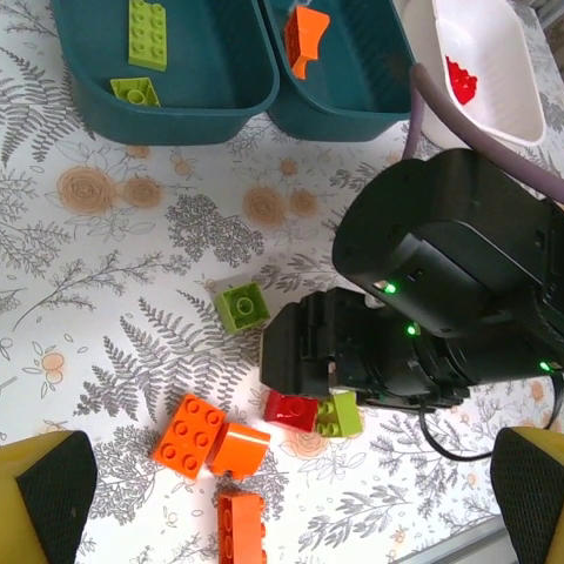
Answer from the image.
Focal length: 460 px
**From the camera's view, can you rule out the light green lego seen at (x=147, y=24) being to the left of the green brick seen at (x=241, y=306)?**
no

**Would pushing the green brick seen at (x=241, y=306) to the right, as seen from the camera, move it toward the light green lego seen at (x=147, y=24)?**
no

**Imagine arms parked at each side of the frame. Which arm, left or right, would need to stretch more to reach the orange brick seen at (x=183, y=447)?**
right

